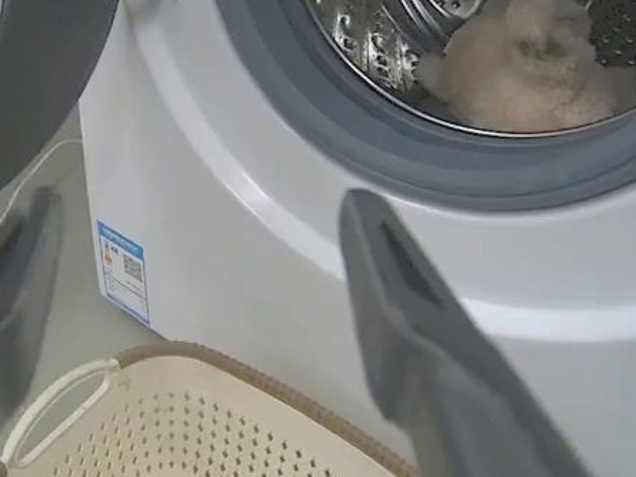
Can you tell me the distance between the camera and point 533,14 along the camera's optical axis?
545 mm

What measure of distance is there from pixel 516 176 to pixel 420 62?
33.0 cm

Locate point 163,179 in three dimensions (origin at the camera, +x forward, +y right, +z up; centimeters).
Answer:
(60.9, -13.7, 5.2)

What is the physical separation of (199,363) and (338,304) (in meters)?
0.124

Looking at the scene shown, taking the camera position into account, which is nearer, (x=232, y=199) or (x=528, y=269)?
(x=528, y=269)

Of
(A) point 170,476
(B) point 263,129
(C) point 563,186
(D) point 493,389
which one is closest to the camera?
(D) point 493,389

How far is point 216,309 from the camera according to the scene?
658 millimetres

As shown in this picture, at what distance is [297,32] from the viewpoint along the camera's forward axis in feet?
1.747

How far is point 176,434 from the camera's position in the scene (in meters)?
0.623

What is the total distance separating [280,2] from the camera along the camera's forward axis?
20.56 inches

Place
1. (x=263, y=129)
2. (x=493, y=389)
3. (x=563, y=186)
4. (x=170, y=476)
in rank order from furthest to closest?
(x=170, y=476) → (x=263, y=129) → (x=563, y=186) → (x=493, y=389)

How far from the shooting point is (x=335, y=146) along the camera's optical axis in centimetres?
51.1

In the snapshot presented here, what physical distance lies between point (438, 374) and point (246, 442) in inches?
21.48

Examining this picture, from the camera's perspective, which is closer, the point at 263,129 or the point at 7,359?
the point at 7,359

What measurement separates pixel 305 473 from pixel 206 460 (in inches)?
3.94

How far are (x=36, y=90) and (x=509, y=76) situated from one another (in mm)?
368

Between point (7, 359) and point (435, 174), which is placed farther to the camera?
point (435, 174)

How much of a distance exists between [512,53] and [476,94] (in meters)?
0.065

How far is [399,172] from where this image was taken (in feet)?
1.611

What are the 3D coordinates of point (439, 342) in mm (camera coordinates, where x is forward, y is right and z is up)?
(87, 14, -12)

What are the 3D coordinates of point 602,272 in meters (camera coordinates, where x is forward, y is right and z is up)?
(0.446, 0.162, -0.018)

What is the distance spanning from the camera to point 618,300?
0.447 meters

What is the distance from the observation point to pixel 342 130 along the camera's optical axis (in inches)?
19.85
